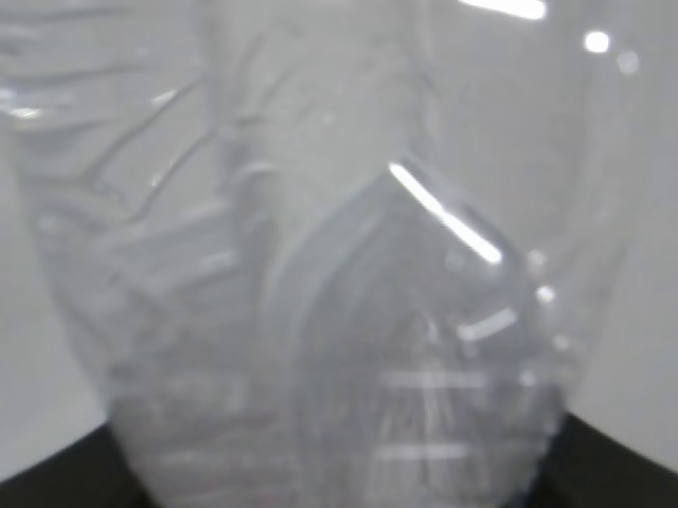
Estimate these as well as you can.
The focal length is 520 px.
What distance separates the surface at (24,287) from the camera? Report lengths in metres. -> 0.263
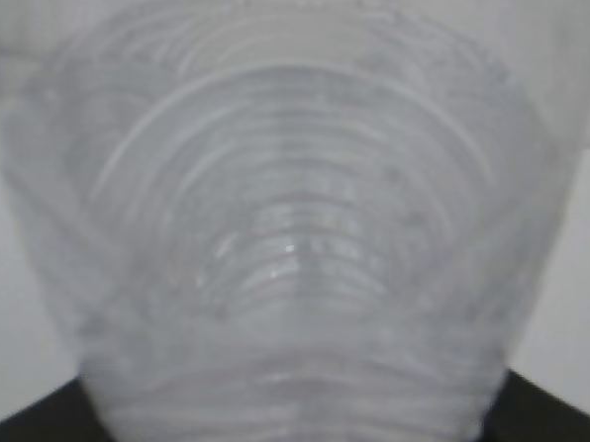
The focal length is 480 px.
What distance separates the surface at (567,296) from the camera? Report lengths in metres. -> 0.312
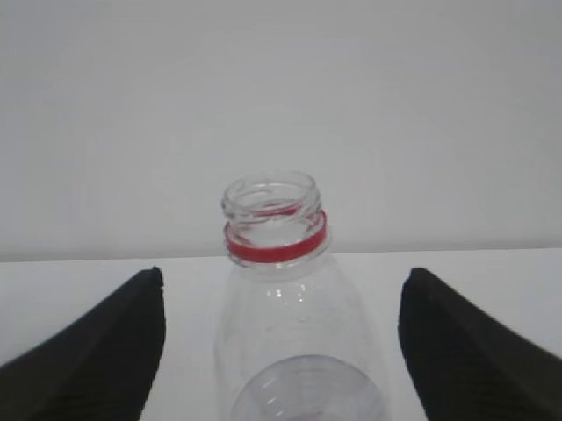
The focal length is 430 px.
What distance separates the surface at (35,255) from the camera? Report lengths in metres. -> 0.551
